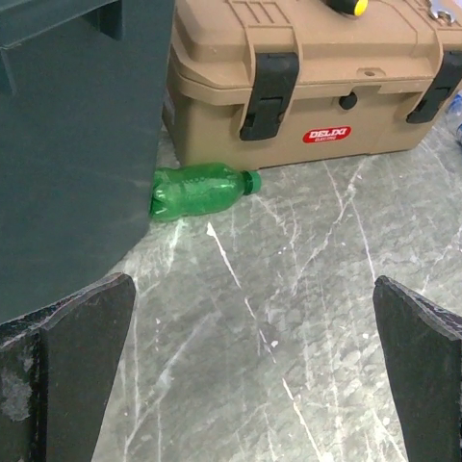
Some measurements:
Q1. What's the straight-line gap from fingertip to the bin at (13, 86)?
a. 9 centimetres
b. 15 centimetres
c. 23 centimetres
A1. b. 15 centimetres

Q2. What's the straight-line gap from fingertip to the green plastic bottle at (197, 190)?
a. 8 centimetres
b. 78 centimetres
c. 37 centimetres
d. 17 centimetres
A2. c. 37 centimetres

